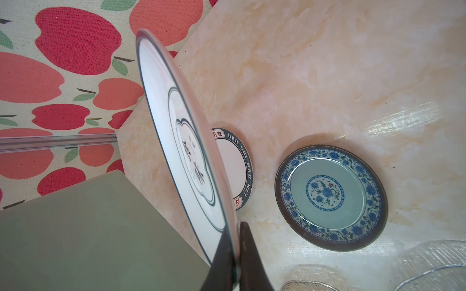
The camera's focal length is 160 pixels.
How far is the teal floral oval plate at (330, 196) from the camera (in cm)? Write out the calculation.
Real span ≈ 14.8 cm
Edge pixels: (302, 236), (360, 159)
Span in the image = √((360 − 302)² + (236 − 159)²) = 96 px
Depth = focal length × real span / span in the image = 160 × 14.8 / 96 = 24.7 cm
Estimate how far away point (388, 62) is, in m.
0.211
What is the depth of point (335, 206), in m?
0.254
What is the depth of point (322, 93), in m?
0.258
